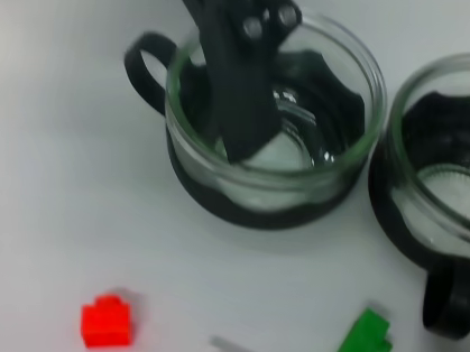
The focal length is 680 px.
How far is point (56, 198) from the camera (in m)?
0.255
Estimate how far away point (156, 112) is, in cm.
27.8
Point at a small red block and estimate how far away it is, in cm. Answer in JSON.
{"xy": [107, 326], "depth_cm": 21.7}
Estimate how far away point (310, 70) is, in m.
0.262
